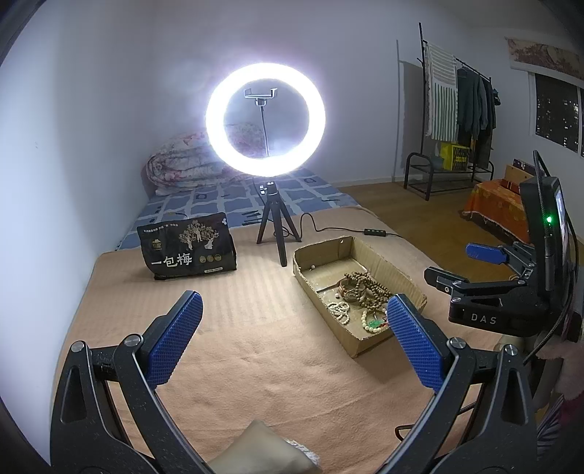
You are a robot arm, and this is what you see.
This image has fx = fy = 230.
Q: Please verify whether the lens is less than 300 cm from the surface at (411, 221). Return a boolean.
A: True
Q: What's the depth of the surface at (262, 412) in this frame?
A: I'd estimate 24 cm.
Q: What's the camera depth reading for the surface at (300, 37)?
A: It's about 127 cm away.
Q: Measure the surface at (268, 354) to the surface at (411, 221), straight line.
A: That's roughly 140 cm.
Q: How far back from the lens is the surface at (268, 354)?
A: The surface at (268, 354) sits about 33 cm away.
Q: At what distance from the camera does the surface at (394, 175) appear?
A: Close to 215 cm.
